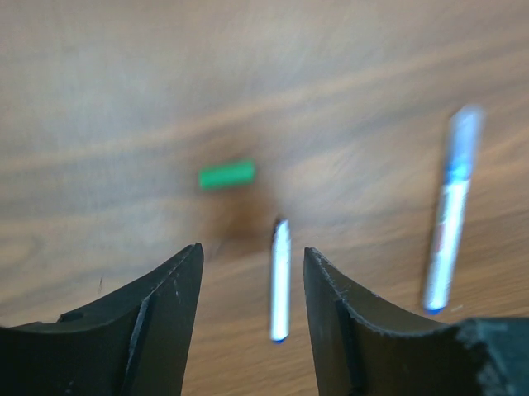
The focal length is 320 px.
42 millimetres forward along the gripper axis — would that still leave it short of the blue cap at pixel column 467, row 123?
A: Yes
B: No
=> A
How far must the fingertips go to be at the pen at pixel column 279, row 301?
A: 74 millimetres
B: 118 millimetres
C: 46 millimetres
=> A
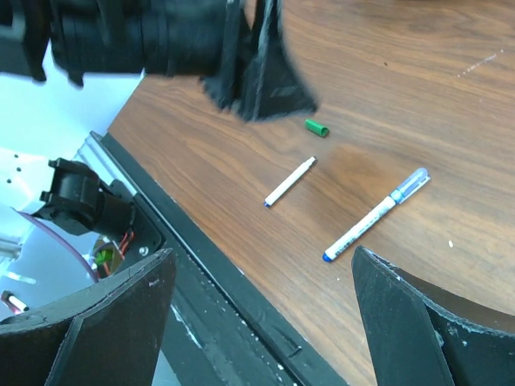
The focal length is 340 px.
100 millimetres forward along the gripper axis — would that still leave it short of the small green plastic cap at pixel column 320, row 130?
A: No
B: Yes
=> B
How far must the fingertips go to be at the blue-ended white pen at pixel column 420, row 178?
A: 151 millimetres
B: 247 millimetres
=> B
